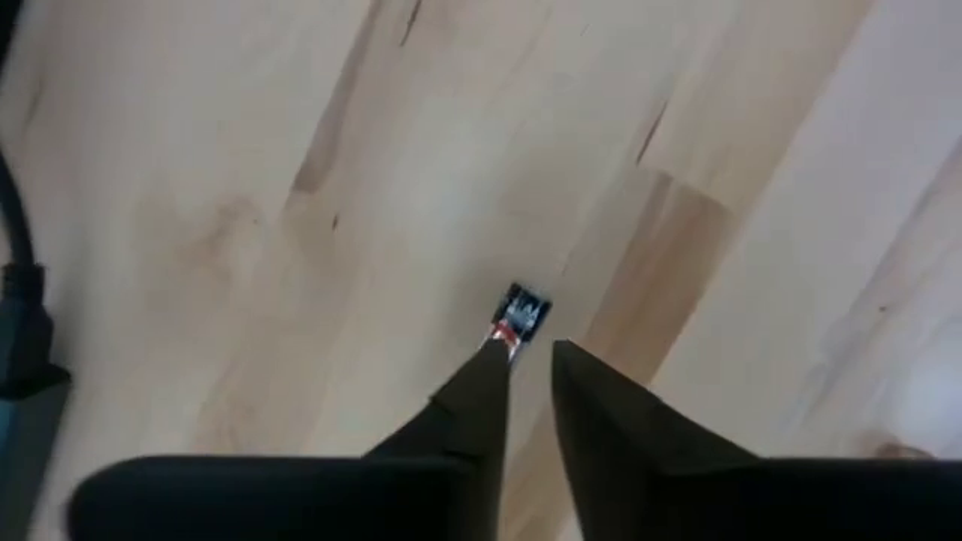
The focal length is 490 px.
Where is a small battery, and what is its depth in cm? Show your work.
Pixel: (516, 314)
Edges: (497, 312), (534, 334)
Size in pixels = √((534 − 497)² + (334 − 312)²) = 43 px
Actual size ≈ 1.3 cm
Depth = focal length × actual size ÷ size in pixels = 490 × 1.3 ÷ 43 = 14.8 cm
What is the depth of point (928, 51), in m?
0.14
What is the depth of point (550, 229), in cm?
15.0
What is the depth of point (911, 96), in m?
0.14
